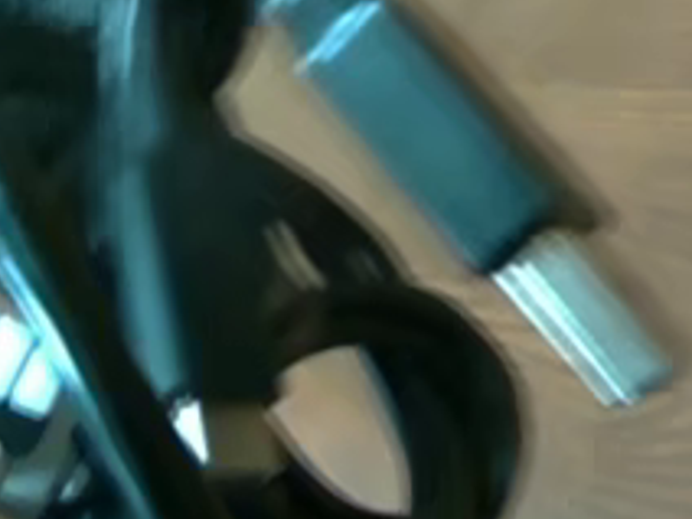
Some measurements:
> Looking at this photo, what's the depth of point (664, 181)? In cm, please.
Approx. 59.3 centimetres
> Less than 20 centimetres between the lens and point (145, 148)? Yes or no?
Yes
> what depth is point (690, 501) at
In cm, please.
Approx. 46.1 centimetres
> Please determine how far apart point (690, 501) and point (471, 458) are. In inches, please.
Approx. 14.2 inches
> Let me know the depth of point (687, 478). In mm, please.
Approx. 469 millimetres
